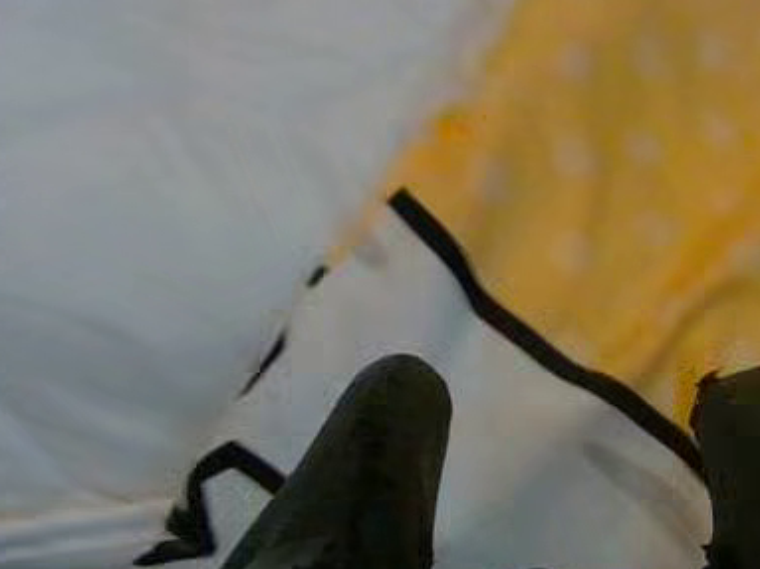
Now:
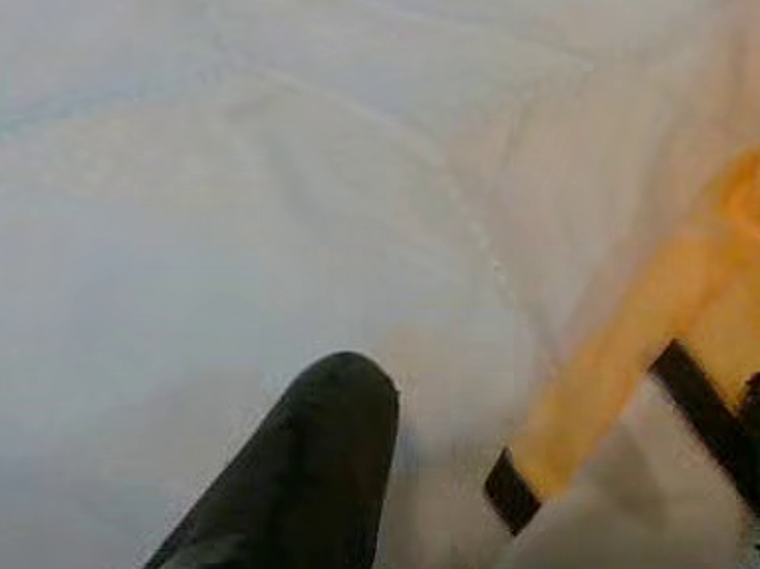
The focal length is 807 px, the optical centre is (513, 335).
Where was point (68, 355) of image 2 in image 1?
[83, 213]
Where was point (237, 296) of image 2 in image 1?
[171, 180]
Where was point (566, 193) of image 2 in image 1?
[349, 119]
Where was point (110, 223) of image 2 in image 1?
[101, 148]
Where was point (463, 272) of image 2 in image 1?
[292, 161]
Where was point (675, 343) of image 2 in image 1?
[403, 191]
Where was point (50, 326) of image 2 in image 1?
[73, 200]
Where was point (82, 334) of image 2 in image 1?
[89, 202]
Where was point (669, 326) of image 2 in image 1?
[401, 177]
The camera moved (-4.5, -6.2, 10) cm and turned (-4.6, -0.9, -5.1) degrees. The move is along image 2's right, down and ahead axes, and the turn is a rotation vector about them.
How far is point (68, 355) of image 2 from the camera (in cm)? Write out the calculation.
Same point in image 1: (83, 213)
Lens distortion: small
Corrected for the turn = (83, 213) rotated by (4.6, 0.9, 5.1) degrees = (107, 109)
Parallax in y = 109 - 355 = -246 px
Pixels from centre = 109 - 335 = -226 px
Depth = (focal length · move down - pixels from centre · move ahead) / parallax = (807 · (-6.2) - (-226) · 10) / (-246) = (-5003.4 - (-2260)) / (-246) = -2743.4 / (-246) = 11.2 cm
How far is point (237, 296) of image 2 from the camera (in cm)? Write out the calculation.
Same point in image 1: (171, 180)
Lens distortion: small
Corrected for the turn = (171, 180) rotated by (4.6, 0.9, 5.1) degrees = (197, 83)
Parallax in y = 83 - 296 = -213 px
Pixels from centre = 83 - 335 = -252 px
Depth = (focal length · move down - pixels from centre · move ahead) / parallax = (807 · (-6.2) - (-252) · 10) / (-213) = (-5003.4 - (-2520)) / (-213) = -2483.4 / (-213) = 11.7 cm
